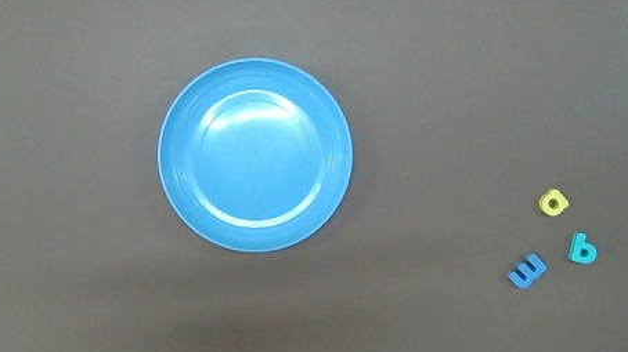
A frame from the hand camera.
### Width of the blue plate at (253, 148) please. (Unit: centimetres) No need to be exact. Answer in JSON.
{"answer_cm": 20}

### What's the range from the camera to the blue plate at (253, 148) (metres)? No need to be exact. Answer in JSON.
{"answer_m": 0.56}

